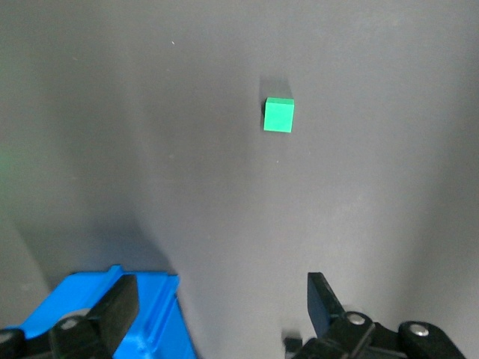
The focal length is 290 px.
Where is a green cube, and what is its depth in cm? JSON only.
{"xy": [280, 108], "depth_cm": 35.8}
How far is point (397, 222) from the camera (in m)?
0.444
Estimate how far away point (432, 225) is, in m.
0.437
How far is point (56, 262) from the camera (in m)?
0.598
